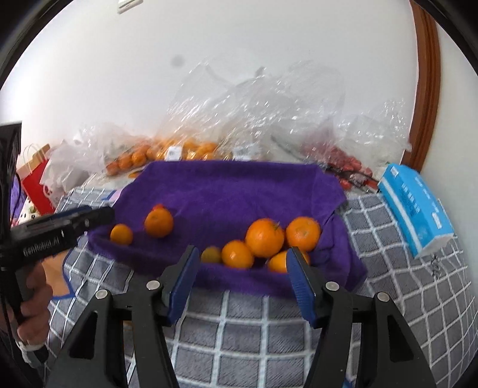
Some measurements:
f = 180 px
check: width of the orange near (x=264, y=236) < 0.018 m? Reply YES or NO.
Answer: NO
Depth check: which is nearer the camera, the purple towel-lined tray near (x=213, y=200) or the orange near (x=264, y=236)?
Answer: orange
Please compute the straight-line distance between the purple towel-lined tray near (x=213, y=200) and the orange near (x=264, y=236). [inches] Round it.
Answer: 5
